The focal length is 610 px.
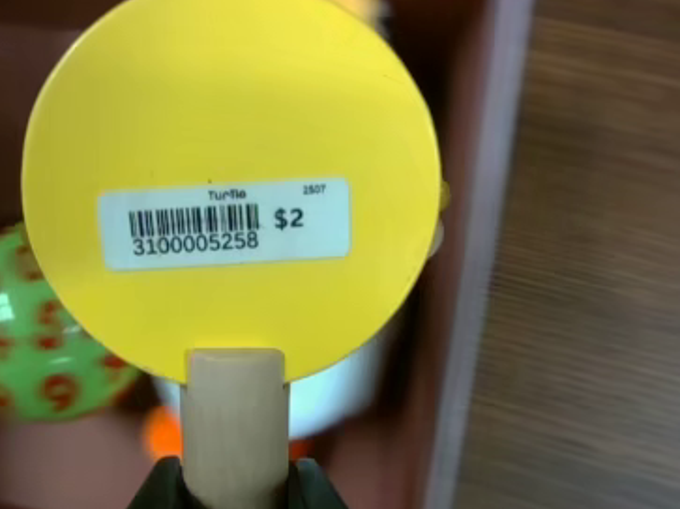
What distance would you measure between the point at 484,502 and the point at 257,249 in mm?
189

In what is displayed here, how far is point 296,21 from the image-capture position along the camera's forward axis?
6.8 cm

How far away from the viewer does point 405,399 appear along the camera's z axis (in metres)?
0.20

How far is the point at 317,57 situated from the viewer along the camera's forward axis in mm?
69

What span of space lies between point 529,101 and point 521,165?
23 millimetres

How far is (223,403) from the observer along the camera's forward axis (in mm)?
73

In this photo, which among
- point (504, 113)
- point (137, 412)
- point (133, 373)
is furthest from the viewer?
point (137, 412)

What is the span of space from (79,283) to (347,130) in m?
0.04

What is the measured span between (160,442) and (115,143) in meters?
0.15

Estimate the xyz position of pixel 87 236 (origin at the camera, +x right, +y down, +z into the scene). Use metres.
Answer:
(-0.030, -0.002, 0.068)

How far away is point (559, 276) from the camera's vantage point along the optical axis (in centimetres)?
23.1

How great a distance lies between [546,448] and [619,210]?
8.9 cm

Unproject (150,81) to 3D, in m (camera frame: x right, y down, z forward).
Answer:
(-0.021, -0.020, 0.066)

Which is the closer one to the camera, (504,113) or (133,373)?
(504,113)

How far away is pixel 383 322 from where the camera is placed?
7.4cm

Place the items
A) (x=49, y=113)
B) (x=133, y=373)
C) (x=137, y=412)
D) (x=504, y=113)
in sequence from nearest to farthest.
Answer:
(x=49, y=113) < (x=504, y=113) < (x=133, y=373) < (x=137, y=412)

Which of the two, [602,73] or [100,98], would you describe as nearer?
[100,98]

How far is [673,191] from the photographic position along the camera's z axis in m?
0.23

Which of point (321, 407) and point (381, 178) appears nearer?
point (381, 178)

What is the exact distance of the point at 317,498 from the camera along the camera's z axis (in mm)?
76

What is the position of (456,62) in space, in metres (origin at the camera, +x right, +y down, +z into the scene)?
(0.032, -0.055, 0.181)

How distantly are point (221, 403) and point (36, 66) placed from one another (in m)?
0.21

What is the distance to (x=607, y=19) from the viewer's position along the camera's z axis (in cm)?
23.6
